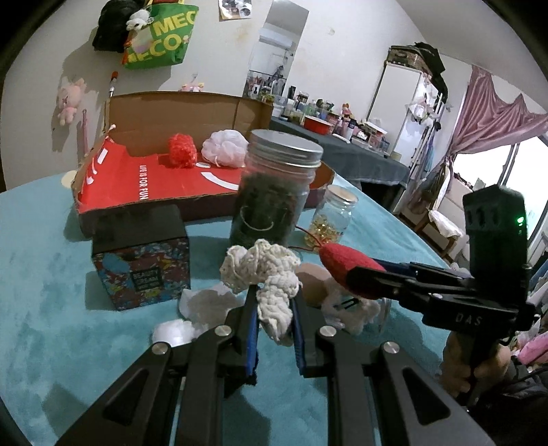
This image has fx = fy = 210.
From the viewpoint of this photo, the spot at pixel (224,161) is 0.373 meters away.
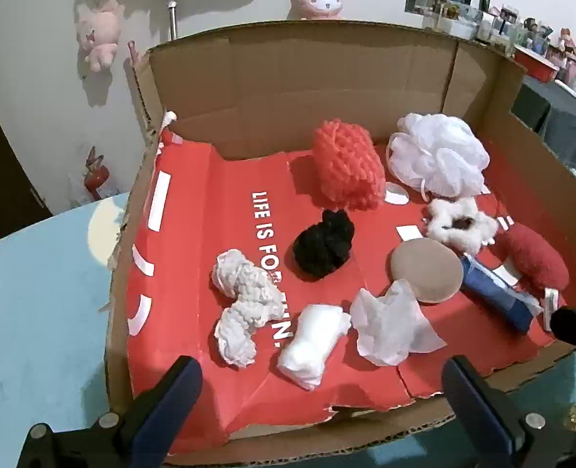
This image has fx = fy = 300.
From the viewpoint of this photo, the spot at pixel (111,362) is 0.108 meters away.
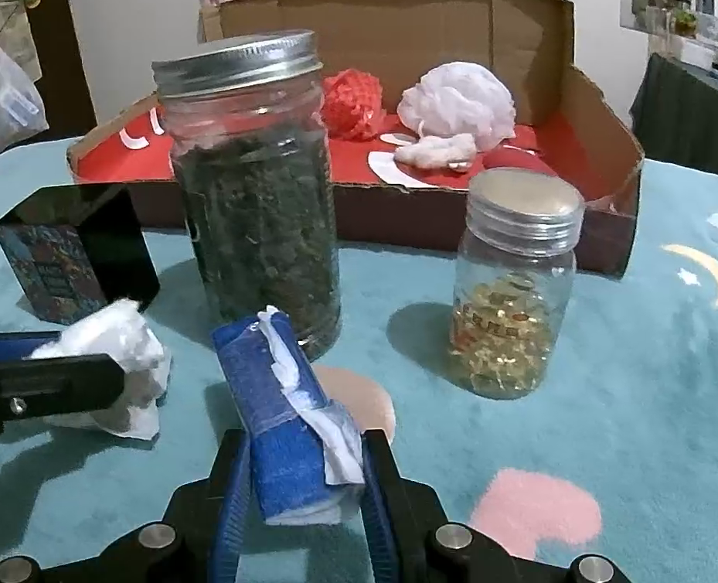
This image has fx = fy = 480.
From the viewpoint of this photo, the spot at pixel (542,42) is 0.384 meters away.
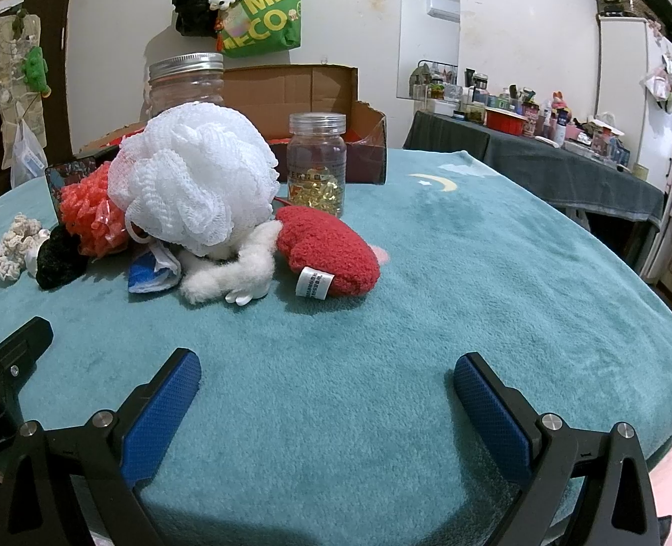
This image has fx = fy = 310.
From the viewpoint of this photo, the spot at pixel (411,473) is 0.077 meters away.
